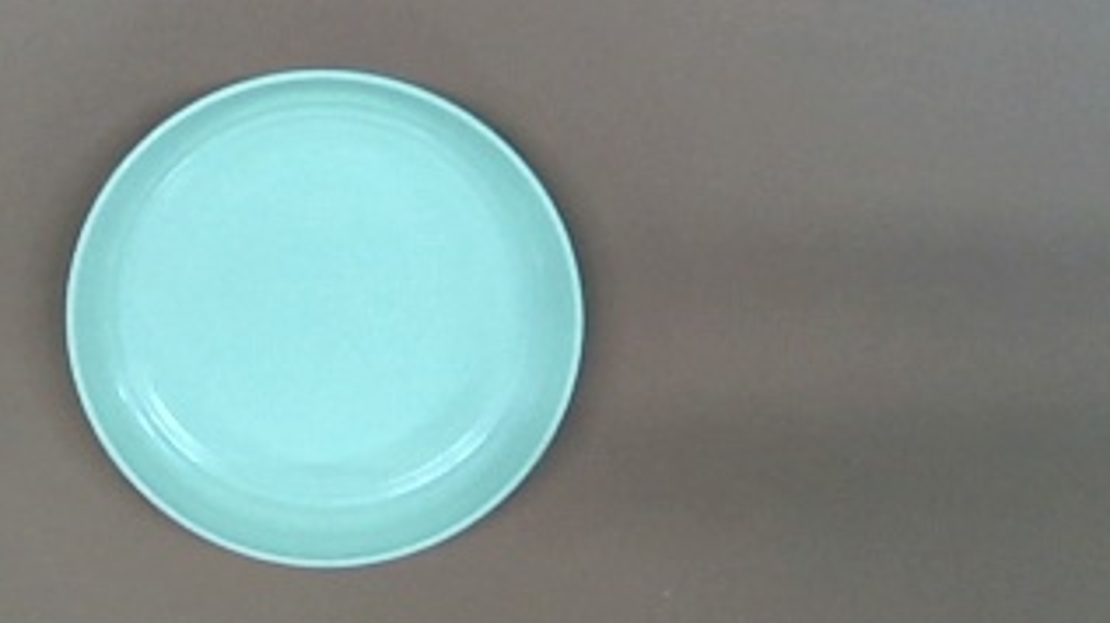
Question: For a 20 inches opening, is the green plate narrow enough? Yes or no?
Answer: Yes

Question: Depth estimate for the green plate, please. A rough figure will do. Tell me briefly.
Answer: Its depth is about 21 inches.

